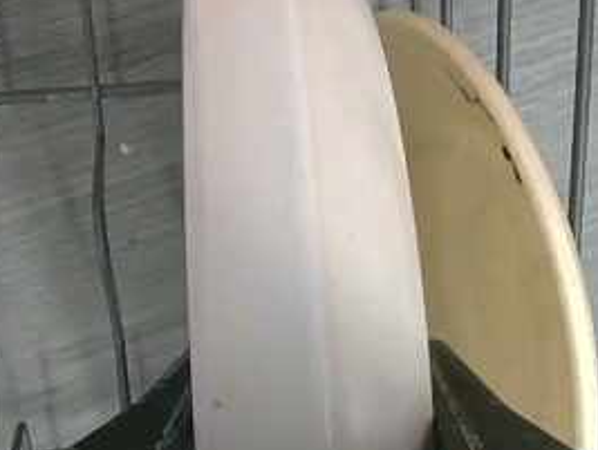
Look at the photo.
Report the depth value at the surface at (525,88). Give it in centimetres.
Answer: 28.8
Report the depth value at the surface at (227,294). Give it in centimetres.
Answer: 9.8
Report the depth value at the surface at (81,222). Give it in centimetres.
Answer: 27.4
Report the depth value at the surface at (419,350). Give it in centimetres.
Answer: 10.3
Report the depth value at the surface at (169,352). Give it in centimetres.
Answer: 29.0
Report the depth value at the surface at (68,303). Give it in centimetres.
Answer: 28.0
